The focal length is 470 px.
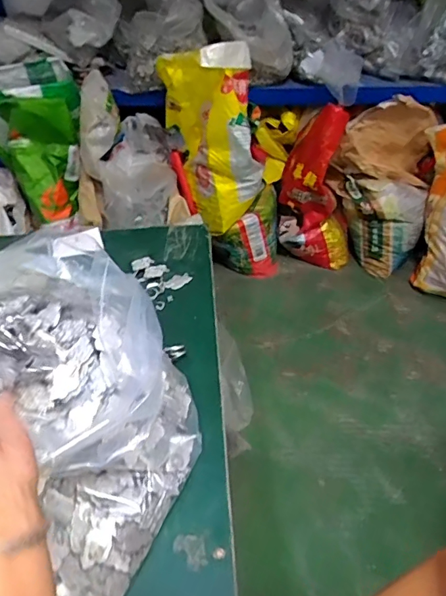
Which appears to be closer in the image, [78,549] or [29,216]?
[78,549]

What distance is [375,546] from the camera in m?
1.09

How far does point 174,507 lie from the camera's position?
0.44 meters

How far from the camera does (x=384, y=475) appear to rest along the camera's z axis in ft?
4.00

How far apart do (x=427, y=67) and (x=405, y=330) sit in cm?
91.0

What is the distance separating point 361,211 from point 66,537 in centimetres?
152.2

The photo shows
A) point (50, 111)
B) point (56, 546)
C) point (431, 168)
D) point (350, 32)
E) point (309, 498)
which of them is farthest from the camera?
point (431, 168)

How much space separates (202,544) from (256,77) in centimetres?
148.7

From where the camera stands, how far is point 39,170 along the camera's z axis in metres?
1.49

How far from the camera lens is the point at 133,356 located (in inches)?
16.67

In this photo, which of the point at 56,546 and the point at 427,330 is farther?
the point at 427,330

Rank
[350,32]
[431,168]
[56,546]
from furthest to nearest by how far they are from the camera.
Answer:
1. [431,168]
2. [350,32]
3. [56,546]

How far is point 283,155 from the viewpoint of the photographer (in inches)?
70.32

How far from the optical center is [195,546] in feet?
1.39

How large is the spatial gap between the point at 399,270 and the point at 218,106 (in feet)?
2.96

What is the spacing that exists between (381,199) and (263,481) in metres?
1.05

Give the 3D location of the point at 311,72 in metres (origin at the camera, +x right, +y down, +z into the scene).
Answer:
(0.305, -0.775, 1.606)

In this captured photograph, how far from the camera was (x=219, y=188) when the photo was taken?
154.2 cm

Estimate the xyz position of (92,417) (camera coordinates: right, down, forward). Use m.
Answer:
(-0.115, 0.106, 0.418)

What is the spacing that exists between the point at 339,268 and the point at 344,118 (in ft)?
1.87

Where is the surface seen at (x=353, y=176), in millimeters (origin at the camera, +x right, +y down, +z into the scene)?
(469, -435, 1679)

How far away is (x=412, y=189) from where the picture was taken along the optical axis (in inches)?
65.84

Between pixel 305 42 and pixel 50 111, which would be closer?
pixel 50 111
